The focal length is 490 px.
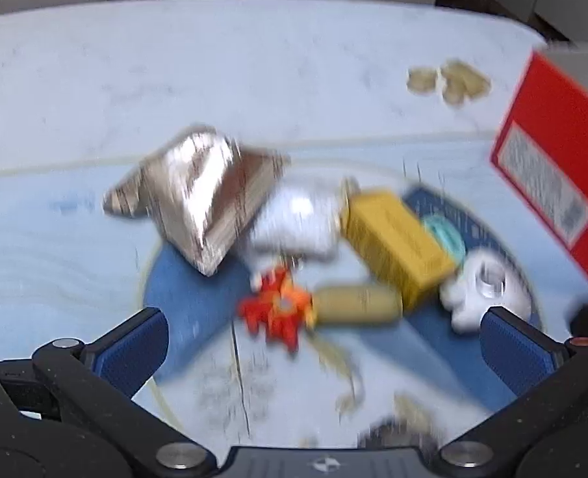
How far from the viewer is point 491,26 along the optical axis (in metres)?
0.603

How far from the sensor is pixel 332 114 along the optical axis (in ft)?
1.342

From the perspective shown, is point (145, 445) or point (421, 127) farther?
point (421, 127)

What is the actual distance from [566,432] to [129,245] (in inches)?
10.88

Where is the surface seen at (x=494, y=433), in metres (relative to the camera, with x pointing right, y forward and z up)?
(0.030, 0.067, -0.031)

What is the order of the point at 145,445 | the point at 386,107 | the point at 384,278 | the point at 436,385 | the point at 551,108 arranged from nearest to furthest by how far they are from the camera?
1. the point at 145,445
2. the point at 436,385
3. the point at 384,278
4. the point at 551,108
5. the point at 386,107

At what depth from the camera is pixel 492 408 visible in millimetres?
245

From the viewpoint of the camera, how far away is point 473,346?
0.889 feet

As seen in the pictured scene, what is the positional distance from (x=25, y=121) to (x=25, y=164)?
58mm

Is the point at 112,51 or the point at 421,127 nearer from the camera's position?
the point at 421,127

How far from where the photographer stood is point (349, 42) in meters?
0.504

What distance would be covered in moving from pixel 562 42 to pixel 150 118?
104.50 inches

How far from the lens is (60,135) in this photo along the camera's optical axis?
1.170 feet

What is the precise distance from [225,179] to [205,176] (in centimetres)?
1.3

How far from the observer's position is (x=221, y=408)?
0.771 feet

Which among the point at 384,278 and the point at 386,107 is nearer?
the point at 384,278

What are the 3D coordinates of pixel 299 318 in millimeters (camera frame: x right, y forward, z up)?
(3, 260, -43)

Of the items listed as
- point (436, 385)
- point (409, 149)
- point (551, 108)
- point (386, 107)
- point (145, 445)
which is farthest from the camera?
point (386, 107)

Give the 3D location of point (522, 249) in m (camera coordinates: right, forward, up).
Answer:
(0.166, 0.327, -0.010)

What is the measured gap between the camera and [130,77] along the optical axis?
1.371 feet

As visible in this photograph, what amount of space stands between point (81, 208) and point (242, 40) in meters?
0.271

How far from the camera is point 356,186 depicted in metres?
0.353
